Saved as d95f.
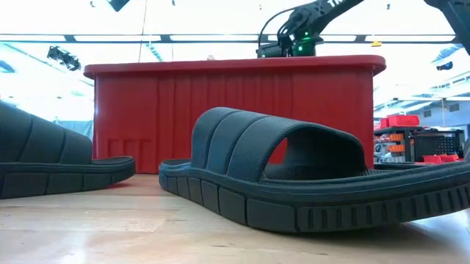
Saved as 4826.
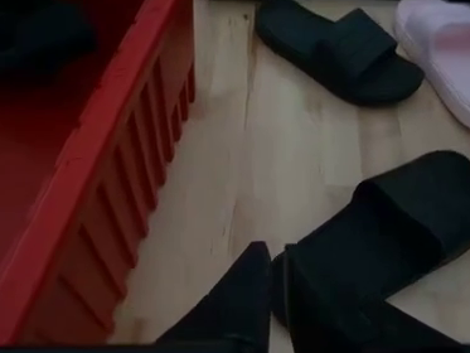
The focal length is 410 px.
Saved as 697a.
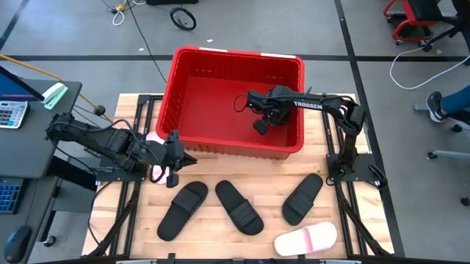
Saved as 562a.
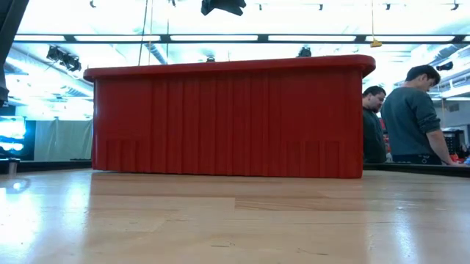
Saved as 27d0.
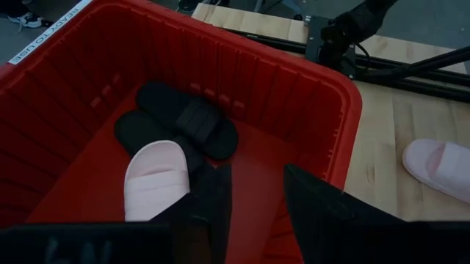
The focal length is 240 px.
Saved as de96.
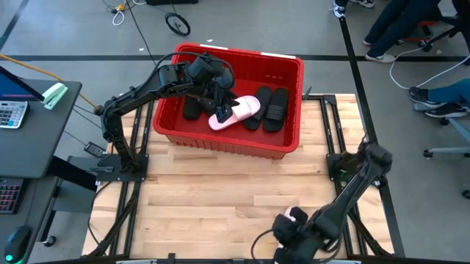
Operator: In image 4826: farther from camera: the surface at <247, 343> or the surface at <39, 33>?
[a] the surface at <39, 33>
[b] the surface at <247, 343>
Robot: a
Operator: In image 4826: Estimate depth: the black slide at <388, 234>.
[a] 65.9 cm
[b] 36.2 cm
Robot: b
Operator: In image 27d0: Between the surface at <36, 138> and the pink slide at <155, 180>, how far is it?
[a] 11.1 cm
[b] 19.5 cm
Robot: b
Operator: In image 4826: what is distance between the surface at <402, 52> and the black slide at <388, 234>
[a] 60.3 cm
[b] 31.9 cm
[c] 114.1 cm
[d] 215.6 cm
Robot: b
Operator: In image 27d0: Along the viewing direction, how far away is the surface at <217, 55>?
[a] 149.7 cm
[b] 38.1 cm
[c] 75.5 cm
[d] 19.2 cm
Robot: b
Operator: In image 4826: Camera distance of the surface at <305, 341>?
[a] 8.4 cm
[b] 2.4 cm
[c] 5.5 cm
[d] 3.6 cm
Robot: a
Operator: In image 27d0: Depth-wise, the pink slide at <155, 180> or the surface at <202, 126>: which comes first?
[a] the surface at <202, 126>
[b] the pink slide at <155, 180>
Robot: b
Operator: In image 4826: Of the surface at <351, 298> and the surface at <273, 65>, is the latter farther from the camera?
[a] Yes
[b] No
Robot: a
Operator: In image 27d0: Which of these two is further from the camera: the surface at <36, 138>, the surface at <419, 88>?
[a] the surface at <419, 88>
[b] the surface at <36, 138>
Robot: a
